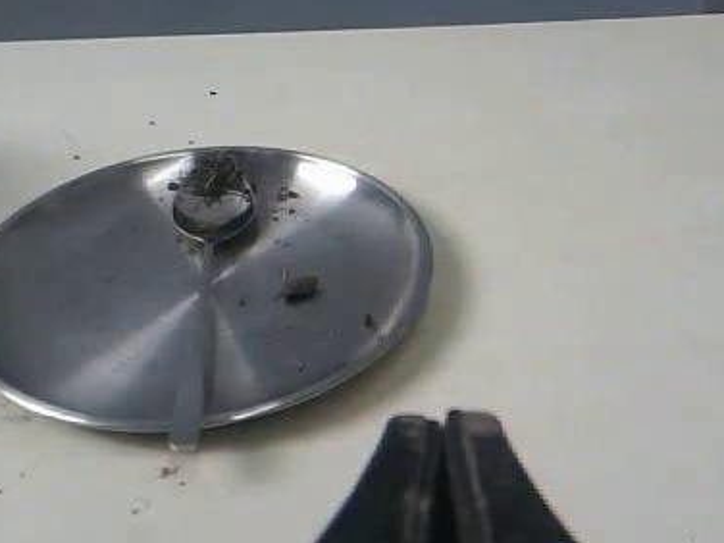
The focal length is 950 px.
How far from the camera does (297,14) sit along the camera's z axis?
0.965 metres

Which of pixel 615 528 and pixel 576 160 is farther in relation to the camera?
pixel 576 160

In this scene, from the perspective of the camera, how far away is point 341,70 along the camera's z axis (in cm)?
63.0

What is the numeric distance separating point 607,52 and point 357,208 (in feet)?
0.876

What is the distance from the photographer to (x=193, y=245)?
467mm

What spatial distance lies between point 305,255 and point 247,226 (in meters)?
0.035

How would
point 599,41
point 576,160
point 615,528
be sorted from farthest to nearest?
point 599,41
point 576,160
point 615,528

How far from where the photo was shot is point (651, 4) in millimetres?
1002

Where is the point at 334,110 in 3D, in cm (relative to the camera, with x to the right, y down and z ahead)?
(-1.7, -9.9, 58.2)

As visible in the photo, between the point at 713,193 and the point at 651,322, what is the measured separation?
0.396ft

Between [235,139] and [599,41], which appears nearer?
[235,139]

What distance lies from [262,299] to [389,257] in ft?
0.202

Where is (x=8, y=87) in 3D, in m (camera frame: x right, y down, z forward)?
(-0.220, -0.116, 0.618)

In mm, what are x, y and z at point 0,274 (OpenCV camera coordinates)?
(-158, 1, 439)

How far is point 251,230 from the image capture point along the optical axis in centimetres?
47.7

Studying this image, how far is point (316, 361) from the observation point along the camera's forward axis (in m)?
0.394

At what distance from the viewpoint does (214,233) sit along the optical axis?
45.7 centimetres

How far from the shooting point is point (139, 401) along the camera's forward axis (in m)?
0.380

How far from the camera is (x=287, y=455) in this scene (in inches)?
14.17

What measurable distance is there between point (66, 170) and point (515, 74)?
285mm

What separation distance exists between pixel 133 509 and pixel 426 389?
0.117 meters

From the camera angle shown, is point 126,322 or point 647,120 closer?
point 126,322

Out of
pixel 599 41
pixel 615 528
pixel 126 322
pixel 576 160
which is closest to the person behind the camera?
pixel 615 528
